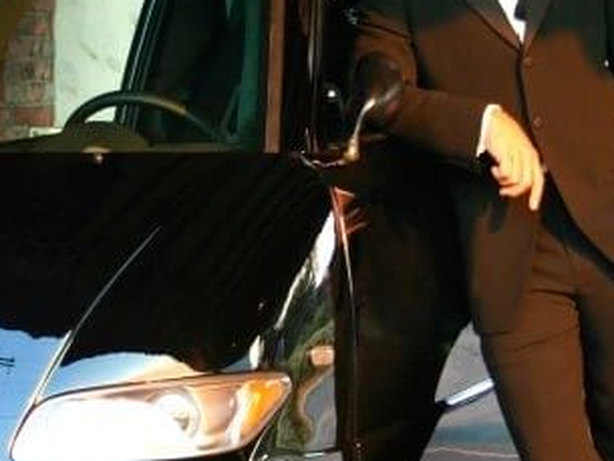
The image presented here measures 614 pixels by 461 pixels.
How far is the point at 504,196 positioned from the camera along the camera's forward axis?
606 cm

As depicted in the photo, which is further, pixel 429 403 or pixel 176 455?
pixel 429 403

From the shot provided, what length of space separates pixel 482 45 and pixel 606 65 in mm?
294

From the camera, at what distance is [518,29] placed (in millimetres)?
6152

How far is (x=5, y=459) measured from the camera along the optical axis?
17.6ft

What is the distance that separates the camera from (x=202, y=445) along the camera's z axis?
18.0 feet

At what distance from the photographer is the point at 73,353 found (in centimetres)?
549

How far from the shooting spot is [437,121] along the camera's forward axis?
5996mm

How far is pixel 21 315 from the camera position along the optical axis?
18.3 ft

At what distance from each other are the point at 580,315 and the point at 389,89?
0.69 meters

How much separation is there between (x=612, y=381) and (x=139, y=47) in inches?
59.6

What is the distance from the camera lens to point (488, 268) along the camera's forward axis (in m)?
6.09

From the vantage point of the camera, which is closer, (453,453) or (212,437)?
(212,437)

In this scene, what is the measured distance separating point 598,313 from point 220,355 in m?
0.99

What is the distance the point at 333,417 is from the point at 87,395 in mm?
779

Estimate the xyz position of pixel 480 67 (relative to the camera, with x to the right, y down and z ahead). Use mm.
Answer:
(396, -374, 6158)

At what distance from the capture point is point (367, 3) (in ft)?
20.6

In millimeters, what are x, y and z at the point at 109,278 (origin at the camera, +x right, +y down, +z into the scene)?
(-418, 102, 5676)

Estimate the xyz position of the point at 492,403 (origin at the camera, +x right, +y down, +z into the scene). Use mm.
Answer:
(487, 455, 7076)

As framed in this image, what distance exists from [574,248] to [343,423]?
0.66m
